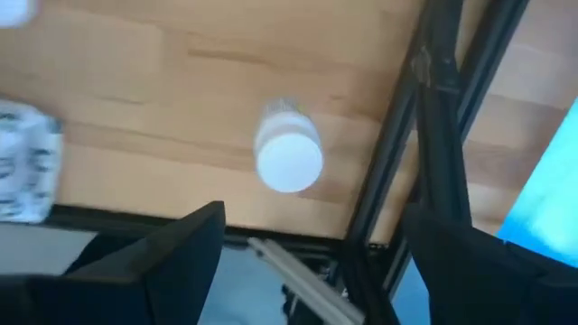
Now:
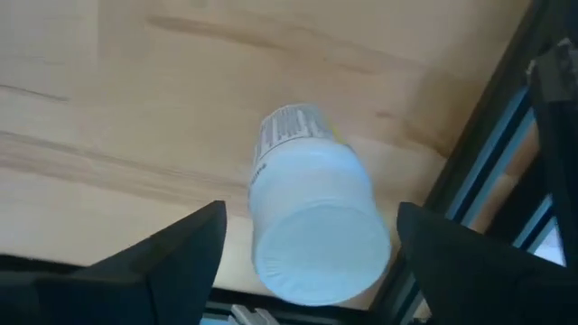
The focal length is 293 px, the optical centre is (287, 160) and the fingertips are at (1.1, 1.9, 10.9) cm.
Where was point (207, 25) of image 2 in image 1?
[225, 52]
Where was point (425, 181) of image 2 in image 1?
[370, 139]
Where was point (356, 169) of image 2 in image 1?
[310, 128]
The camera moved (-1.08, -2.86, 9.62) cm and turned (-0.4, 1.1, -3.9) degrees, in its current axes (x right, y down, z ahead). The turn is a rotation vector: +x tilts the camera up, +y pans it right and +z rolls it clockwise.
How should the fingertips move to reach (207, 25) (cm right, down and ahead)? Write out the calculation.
In image 1: (225, 52)
Lens distortion: small
With the camera's turn undone = (225, 52) rotated by (0.4, -1.1, 3.9) degrees = (227, 45)
Shift in x = 227 - 207 = 20 px
Pixels from centre = 227 - 287 = -60 px
Depth = (focal length * move right - pixels from centre * move ahead) / shift = (293 * (-1.08) - (-60) * 9.62) / 20 = (-316.44 - (-577.2)) / 20 = 260.76 / 20 = 13.0 cm
Right of the camera = (x - centre x) * depth / focal length = (207 - 287) * 13.0 / 293 = -3.5 cm
Down from the camera = (y - centre y) * depth / focal length = (25 - 160) * 13.0 / 293 = -6.0 cm
From the fingertips = (right, down, depth) - fingertips = (-3.5, -6.0, 13.0) - (1.1, 1.9, 10.9) = (-4.6, -7.9, 2.1) cm
Between the fingers? no
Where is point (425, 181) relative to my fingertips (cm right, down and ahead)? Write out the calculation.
In image 1: (370, 139)
Lens distortion: small
With the camera's turn undone = (370, 139) rotated by (0.4, -1.1, 3.9) degrees = (365, 143)
Shift in x = 365 - 425 = -60 px
Pixels from centre = 365 - 287 = 78 px
Depth = (focal length * move right - pixels from centre * move ahead) / shift = (293 * (-1.08) - 78 * 9.62) / (-60) = (-316.44 - 750.36) / (-60) = -1066.8 / (-60) = 17.8 cm
Right of the camera = (x - centre x) * depth / focal length = (425 - 287) * 17.8 / 293 = 8.4 cm
Down from the camera = (y - centre y) * depth / focal length = (181 - 160) * 17.8 / 293 = 1.3 cm
From the fingertips = (right, down, depth) - fingertips = (8.4, 1.3, 17.8) - (1.1, 1.9, 10.9) = (7.3, -0.6, 6.9) cm
Between the fingers? no
